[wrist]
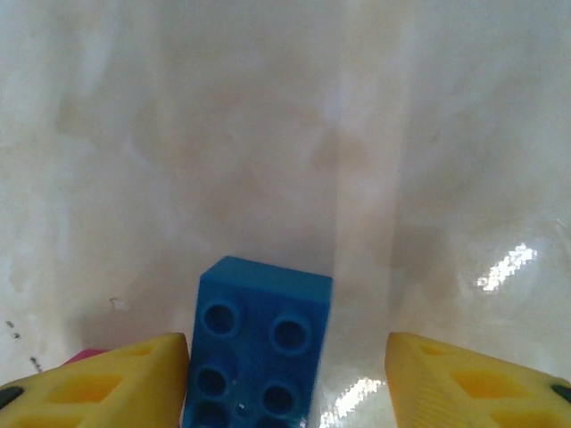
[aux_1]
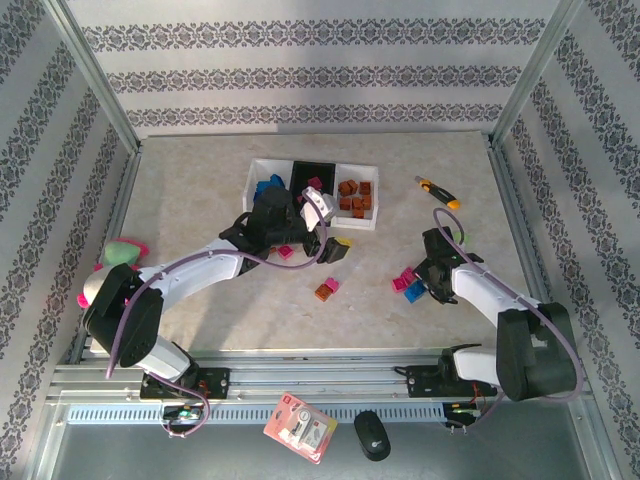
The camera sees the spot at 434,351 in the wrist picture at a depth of 8 centimeters.
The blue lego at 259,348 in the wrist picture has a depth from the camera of 8 centimeters.
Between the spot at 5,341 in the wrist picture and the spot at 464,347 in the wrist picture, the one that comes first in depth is the spot at 464,347 in the wrist picture.
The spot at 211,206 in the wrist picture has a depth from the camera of 10 centimeters.
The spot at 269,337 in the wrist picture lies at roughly 8 centimeters from the camera.
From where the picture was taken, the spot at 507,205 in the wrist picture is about 9 centimeters away.
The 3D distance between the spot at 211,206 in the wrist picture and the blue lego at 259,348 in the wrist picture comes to 4 centimeters.
